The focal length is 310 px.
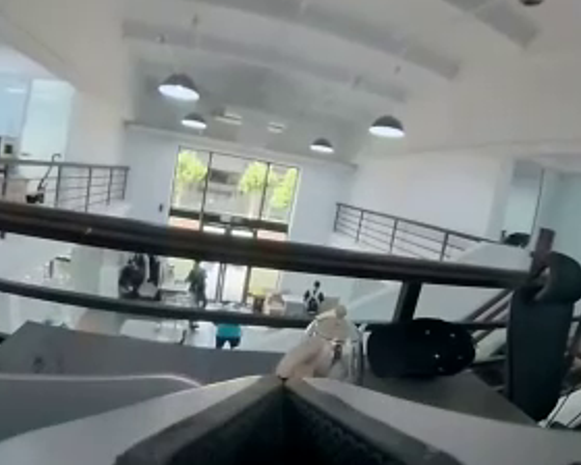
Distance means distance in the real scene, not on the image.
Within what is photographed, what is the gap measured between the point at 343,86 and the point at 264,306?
5.591 meters

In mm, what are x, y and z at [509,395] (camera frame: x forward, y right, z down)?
(767, 644, 481)

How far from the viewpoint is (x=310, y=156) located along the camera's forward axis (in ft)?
23.272

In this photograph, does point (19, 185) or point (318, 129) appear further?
point (318, 129)

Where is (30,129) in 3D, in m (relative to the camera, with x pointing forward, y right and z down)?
(3.897, -4.075, -1.599)

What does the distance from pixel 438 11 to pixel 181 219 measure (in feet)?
19.986

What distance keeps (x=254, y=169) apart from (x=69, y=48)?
14.245ft

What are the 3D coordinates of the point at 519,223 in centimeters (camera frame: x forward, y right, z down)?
(485.0, 401.8, -14.2)

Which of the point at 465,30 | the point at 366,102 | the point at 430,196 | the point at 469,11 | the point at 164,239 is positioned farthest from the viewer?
the point at 366,102

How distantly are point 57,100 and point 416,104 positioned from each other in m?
6.527

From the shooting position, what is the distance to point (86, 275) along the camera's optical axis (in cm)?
657.8

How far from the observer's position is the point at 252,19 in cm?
413.0

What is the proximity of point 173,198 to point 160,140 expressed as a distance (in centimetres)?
130.9

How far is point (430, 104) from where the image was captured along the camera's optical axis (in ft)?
17.988

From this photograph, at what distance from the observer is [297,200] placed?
7.241m

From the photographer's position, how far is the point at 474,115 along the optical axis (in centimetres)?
447.4

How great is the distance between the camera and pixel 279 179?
7051 millimetres

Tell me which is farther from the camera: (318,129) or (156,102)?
(318,129)

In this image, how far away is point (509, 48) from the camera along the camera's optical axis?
11.759ft

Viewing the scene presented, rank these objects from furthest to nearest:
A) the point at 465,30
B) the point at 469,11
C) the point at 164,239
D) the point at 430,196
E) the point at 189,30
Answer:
the point at 430,196 → the point at 189,30 → the point at 465,30 → the point at 469,11 → the point at 164,239

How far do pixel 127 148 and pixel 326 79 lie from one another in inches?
172.54

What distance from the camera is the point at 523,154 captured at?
3704 mm

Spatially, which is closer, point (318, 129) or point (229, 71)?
point (229, 71)
